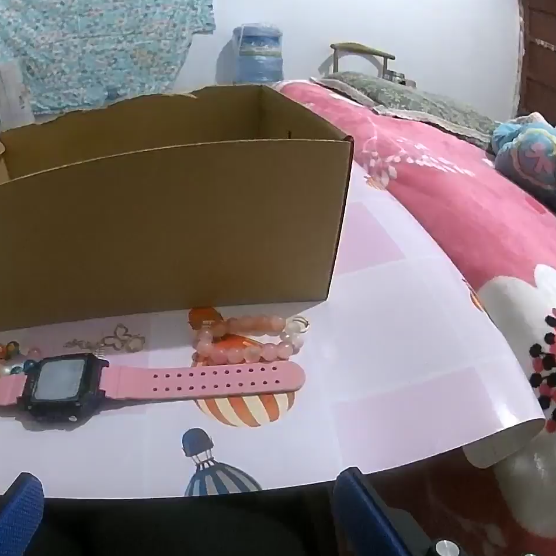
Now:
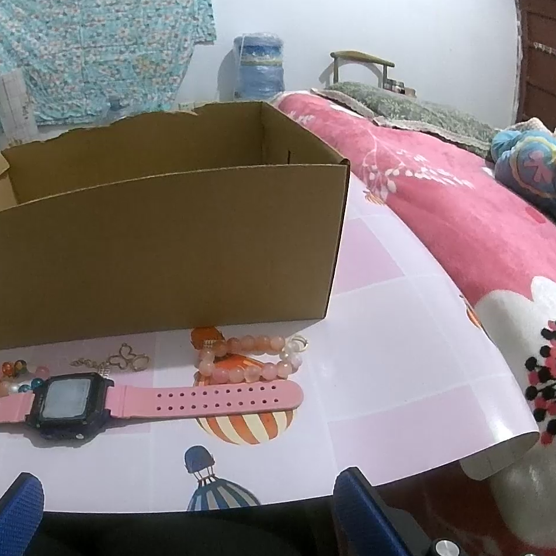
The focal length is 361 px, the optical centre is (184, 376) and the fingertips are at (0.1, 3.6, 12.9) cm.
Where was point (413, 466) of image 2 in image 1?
[416, 454]
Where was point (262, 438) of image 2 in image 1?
[263, 420]
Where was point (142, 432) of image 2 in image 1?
[137, 413]
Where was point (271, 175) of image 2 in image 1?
[272, 150]
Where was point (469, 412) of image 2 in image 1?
[473, 394]
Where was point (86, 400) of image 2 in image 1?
[80, 381]
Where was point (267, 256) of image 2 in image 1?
[267, 232]
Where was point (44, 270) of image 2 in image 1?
[36, 246]
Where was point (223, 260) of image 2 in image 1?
[222, 236]
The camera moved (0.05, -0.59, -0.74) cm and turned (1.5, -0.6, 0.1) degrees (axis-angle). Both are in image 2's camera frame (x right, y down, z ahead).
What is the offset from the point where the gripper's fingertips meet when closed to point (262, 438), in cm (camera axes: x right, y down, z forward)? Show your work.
Same point in image 1: (263, 420)
Lens distortion: small
Without the rotation = (263, 420) rotated by (-1.5, 0.6, -0.1) degrees = (267, 430)
Disparity in y = 430 - 438 = -8 px, too small to triangulate
Depth by eye: about 18.9 cm
Right of the camera: about 4.2 cm
Down from the camera: about 3.4 cm
Offset = (right, down, depth) - fingertips = (4.2, 3.4, 18.9) - (0.1, 3.6, 12.9) = (4.1, -0.2, 6.0) cm
Is that point where the fingertips would close? no
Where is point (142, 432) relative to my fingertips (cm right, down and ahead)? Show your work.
Same point in image 1: (137, 413)
Lens distortion: small
Without the rotation = (137, 413) rotated by (-1.5, 0.6, -0.1) degrees = (141, 423)
Disparity in y = 423 - 432 = -9 px, too small to triangulate
Depth by eye: about 20.1 cm
Right of the camera = (x - centre x) * depth / focal length = (142 - 184) * 20.1 / 361 = -2.3 cm
Down from the camera = (y - centre y) * depth / focal length = (432 - 376) * 20.1 / 361 = 3.1 cm
Offset = (right, down, depth) - fingertips = (-2.3, 3.1, 20.1) - (0.1, 3.6, 12.9) = (-2.4, -0.5, 7.2) cm
Is that point where the fingertips would close? no
